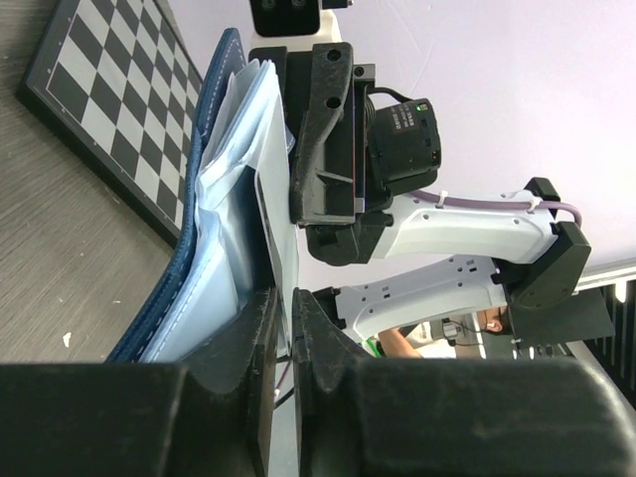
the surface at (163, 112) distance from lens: 18.7 in.
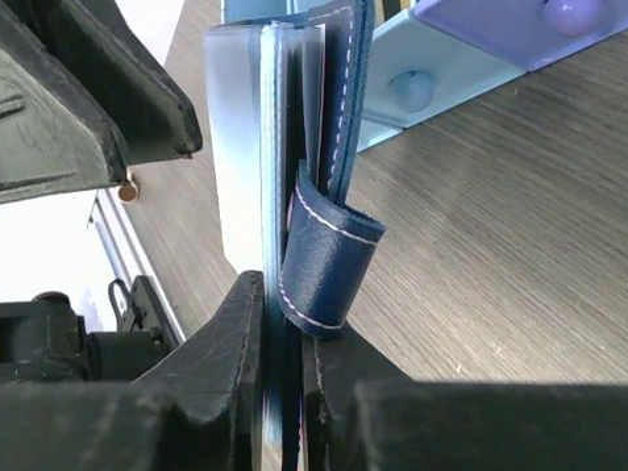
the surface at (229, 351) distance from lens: 3.6 in.
